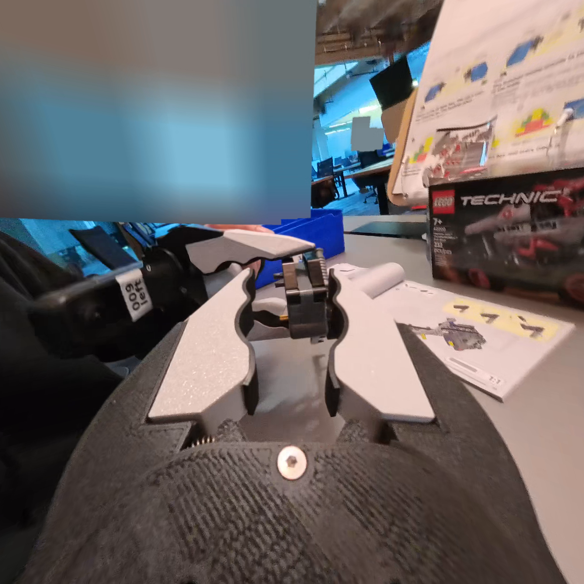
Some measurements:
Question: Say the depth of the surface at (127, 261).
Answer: 129.5 centimetres

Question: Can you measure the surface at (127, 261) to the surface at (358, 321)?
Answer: 151.0 centimetres

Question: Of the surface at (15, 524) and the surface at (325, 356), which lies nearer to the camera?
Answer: the surface at (15, 524)

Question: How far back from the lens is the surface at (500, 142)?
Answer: 36.0 centimetres

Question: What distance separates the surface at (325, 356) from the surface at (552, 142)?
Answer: 39.6 centimetres

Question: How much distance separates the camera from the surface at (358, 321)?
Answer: 9.2 centimetres

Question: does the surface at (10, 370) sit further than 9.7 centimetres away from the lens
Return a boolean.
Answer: true

